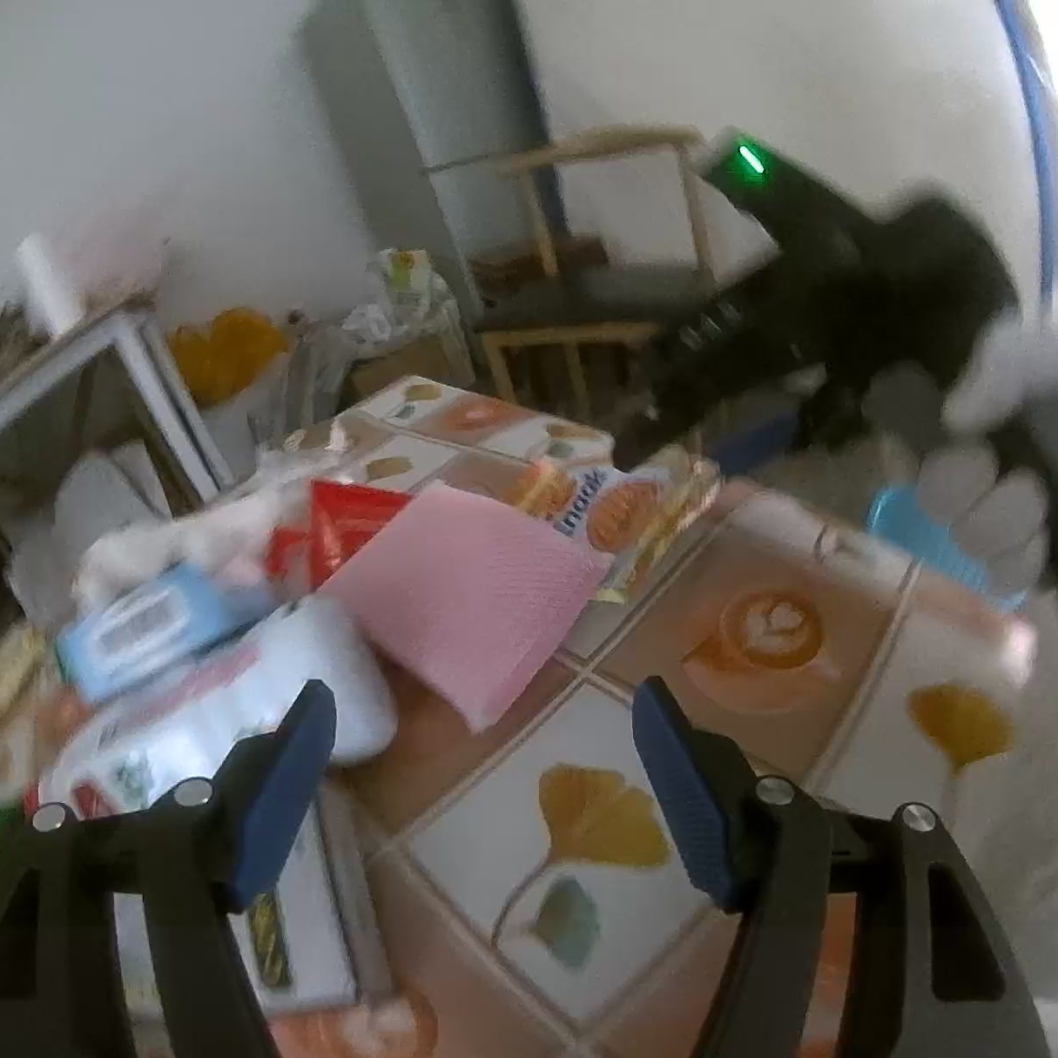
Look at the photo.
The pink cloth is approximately 0.091 metres in width.
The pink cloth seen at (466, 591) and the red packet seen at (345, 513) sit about 0.098 metres from each other.
